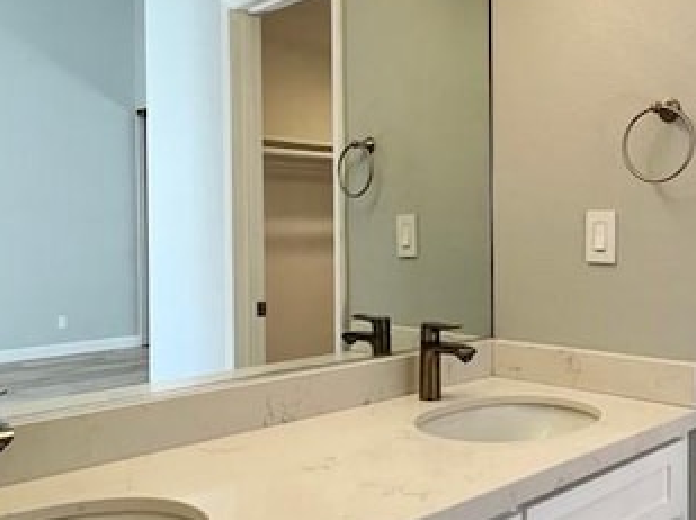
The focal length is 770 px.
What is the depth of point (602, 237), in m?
1.723
